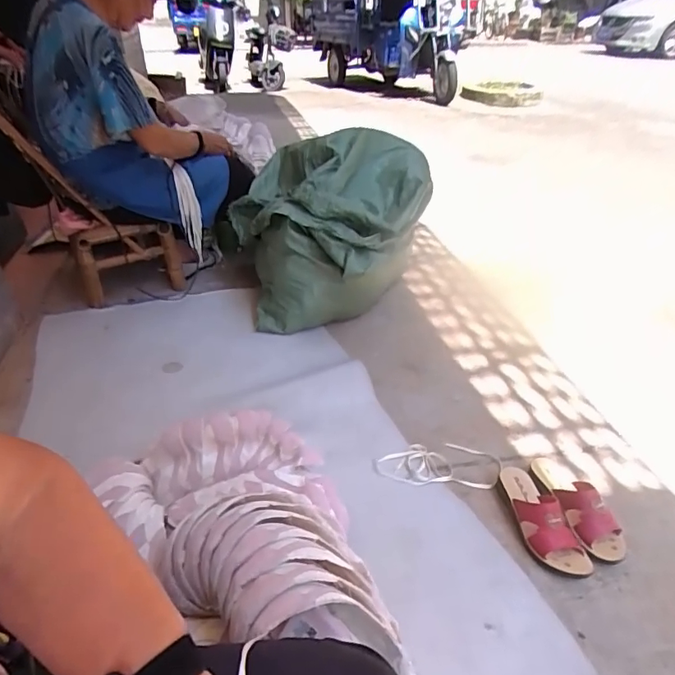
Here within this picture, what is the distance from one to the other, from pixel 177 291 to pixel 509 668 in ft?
4.229

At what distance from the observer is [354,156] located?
1.382m

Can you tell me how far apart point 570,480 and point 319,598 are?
2.242 feet

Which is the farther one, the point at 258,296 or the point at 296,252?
the point at 258,296

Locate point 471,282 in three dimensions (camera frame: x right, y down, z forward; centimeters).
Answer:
(46.0, -18.6, 170.1)

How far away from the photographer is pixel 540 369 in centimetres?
131.6

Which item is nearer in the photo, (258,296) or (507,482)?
(507,482)

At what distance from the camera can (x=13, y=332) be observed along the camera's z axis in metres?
1.324

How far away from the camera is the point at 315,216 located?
126.6 cm

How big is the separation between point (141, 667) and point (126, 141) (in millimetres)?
1268

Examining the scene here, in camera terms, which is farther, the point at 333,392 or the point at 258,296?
the point at 258,296

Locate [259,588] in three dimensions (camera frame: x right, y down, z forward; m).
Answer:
(-0.085, 0.272, 0.514)

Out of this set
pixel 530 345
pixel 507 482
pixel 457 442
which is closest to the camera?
pixel 507 482

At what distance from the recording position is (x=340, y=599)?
0.494 metres

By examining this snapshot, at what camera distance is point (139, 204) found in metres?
1.312

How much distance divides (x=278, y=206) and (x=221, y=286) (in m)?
0.432

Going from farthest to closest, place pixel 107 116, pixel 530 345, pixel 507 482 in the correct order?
1. pixel 530 345
2. pixel 107 116
3. pixel 507 482

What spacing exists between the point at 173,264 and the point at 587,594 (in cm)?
132.0

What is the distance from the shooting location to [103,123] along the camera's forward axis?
3.863 feet

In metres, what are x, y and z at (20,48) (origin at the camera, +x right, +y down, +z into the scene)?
(-1.425, -1.297, 2.203)

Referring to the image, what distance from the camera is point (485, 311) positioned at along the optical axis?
5.081 feet

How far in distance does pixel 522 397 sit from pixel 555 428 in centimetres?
12.0

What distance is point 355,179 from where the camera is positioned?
137.0cm
